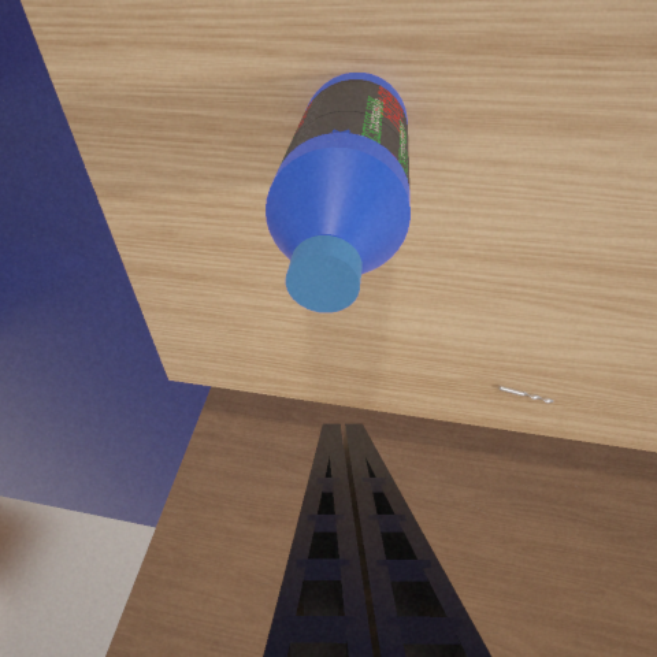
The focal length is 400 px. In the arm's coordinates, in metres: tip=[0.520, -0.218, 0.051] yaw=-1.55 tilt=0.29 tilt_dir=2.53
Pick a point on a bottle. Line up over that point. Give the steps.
Bottle: at (342, 190)
Going straight down, the gripper lands at: (364, 236)
Gap right in the picture ≈ -0.011 m
Gap up in the picture ≈ 0.014 m
Picture right, in the arm's axes = (cos(yaw), sin(yaw)) = (cos(-1.55), sin(-1.55)) = (0.021, -1.000)
Picture up, in the arm's axes = (-sin(yaw), cos(yaw)) = (1.000, 0.021)
Move = gap right * picture right + gap up * picture up = -0.011 * (0.021, -1.000) + 0.014 * (1.000, 0.021) = (0.014, 0.011) m
Goal = tip + move = (0.520, -0.218) + (0.014, 0.011) = (0.534, -0.207) m
Length of the move = sqrt(0.014^2 + 0.011^2) = 0.018 m
Lined up to begin with (within 0.02 m)? 0.018 < 0.02, so yes
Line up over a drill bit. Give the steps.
Drill bit: at (523, 393)
Going straight down, the gripper lands at: (364, 236)
Gap right in the picture ≈ 0.183 m
Gap up in the picture ≈ -0.260 m
Picture right, in the arm's axes = (cos(yaw), sin(yaw)) = (cos(-1.55), sin(-1.55)) = (0.021, -1.000)
Picture up, in the arm's axes = (-sin(yaw), cos(yaw)) = (1.000, 0.021)
Move = gap right * picture right + gap up * picture up = 0.183 * (0.021, -1.000) + (-0.260) * (1.000, 0.021) = (-0.256, -0.188) m
Goal = tip + move = (0.520, -0.218) + (-0.256, -0.188) = (0.264, -0.406) m
Length of the move = sqrt((-0.256)^2 + (-0.188)^2) = 0.318 m
Lined up to begin with (within 0.02 m)? 0.318 >= 0.02, so no
